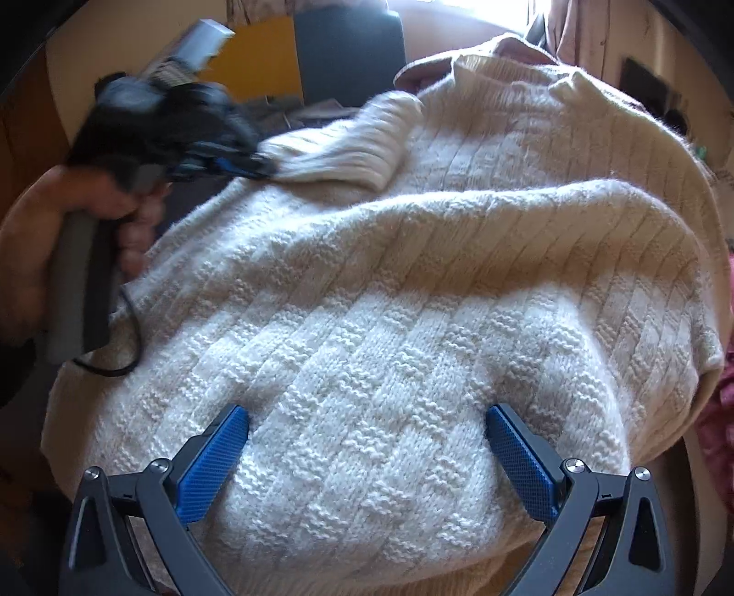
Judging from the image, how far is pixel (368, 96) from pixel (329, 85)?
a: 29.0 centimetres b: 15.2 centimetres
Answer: b
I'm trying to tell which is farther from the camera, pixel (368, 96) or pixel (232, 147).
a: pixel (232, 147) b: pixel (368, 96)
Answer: b
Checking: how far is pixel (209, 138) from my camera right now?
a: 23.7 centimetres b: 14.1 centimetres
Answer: b
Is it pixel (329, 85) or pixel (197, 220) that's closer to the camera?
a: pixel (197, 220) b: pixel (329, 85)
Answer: a
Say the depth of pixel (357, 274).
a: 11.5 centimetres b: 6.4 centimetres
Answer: a
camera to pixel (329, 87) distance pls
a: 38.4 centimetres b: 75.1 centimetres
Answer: b
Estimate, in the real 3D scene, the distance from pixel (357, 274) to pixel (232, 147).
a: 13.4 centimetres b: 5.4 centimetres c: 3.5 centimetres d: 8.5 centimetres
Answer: a
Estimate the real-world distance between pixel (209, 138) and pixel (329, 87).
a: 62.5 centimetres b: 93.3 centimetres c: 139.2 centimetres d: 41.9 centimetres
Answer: b
